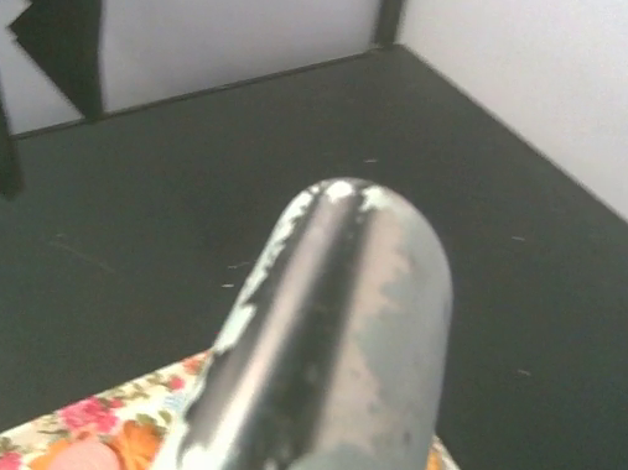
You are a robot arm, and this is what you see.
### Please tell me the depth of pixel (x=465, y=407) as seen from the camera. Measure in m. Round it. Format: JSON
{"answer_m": 0.41}

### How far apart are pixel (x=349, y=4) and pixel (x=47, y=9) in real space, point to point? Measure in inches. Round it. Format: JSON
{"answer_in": 22}

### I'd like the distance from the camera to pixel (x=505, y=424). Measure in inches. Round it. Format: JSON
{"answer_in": 16}

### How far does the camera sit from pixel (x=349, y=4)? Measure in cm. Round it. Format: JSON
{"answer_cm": 76}

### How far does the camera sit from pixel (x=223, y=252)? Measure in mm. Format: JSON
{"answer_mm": 486}

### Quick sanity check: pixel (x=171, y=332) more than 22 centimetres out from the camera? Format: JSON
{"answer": true}

